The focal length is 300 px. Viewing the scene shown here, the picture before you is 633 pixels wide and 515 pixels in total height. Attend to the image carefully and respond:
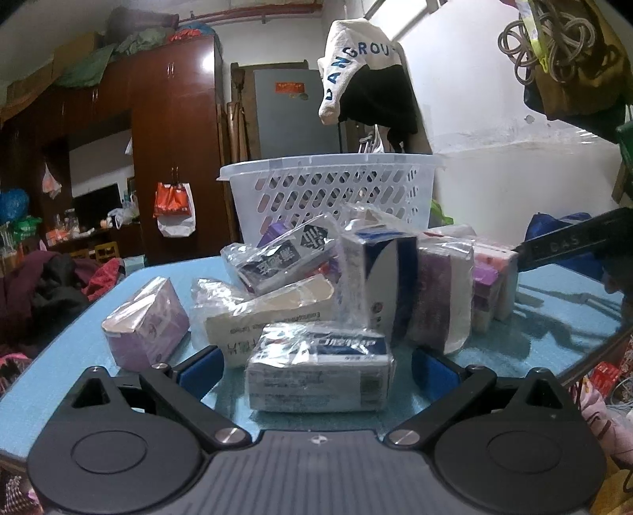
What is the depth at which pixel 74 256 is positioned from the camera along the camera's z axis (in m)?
2.021

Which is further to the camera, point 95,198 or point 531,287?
point 95,198

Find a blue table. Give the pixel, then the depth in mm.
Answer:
[553, 329], 167 mm

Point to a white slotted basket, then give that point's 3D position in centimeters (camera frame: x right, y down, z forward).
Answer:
[332, 186], at (1.9, -11.0, 33.2)

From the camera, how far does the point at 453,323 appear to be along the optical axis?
0.158m

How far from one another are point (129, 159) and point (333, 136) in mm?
2036

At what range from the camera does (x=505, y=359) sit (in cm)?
14.9

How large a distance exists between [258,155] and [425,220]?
2460mm

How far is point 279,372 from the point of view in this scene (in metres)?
0.119

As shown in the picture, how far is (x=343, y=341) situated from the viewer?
0.133 meters

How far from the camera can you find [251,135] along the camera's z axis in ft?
8.076

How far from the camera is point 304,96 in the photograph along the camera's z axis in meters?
2.347

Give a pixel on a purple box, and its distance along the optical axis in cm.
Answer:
(146, 329), 16.0 cm

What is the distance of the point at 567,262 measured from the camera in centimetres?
46.3

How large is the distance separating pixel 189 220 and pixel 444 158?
1894mm

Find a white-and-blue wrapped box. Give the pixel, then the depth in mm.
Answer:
(320, 370), 118 mm

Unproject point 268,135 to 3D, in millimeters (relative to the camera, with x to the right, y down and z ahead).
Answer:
(-431, -1310, 2403)

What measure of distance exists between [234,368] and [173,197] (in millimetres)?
2309

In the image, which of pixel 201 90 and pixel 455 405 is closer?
pixel 455 405

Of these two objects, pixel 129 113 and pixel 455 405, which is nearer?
pixel 455 405

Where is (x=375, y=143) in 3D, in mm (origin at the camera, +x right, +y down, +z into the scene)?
(310, -715, 1399)
